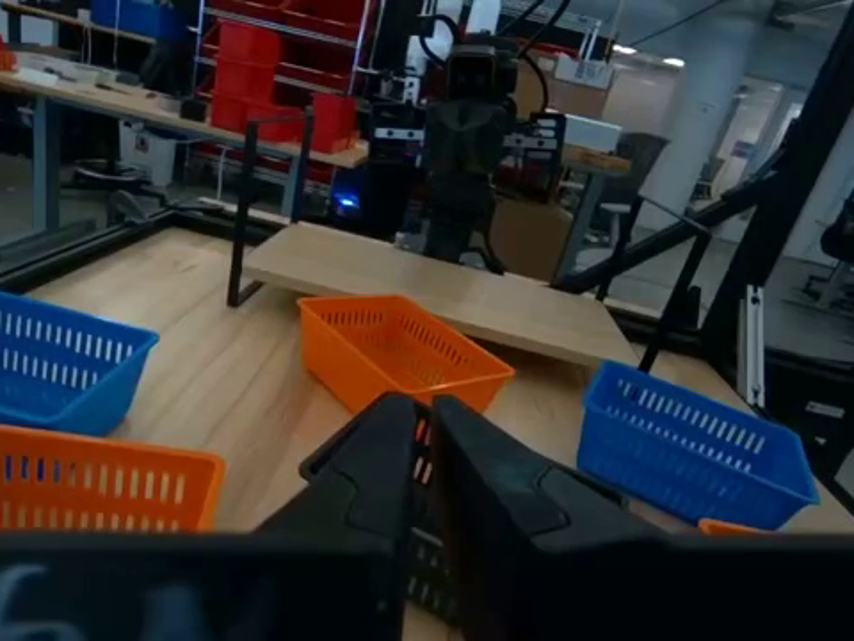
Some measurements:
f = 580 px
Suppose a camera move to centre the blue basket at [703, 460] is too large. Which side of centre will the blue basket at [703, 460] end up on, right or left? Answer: left
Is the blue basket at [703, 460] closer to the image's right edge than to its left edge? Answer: yes
